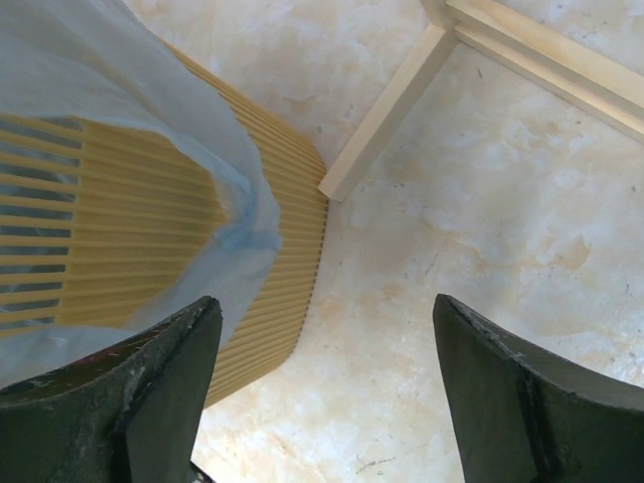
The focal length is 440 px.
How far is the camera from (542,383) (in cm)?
7.4

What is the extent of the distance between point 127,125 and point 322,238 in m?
0.184

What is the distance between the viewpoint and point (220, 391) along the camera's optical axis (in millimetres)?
242

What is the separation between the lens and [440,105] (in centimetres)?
28.1

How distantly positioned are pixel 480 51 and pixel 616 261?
0.150 m

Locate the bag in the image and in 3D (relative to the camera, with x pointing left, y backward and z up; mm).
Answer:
(62, 70), at (74, -127, 49)

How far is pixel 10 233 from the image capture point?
13.0cm

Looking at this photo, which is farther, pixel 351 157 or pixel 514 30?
pixel 351 157

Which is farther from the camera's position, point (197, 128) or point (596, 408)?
point (197, 128)

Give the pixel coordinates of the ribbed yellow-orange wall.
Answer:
(284, 262)

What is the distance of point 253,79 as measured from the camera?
0.351m

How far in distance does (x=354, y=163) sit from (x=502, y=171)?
0.093m

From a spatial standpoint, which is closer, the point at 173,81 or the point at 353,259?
the point at 173,81

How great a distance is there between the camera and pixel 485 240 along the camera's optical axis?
266 millimetres

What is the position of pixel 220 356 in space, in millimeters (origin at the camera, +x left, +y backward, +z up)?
(52, -226, -60)

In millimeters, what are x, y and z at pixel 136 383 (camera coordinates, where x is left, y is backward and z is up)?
(36, -86, -28)

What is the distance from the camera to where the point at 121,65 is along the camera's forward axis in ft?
0.442

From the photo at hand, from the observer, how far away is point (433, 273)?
0.280 m

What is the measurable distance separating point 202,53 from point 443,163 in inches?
9.16
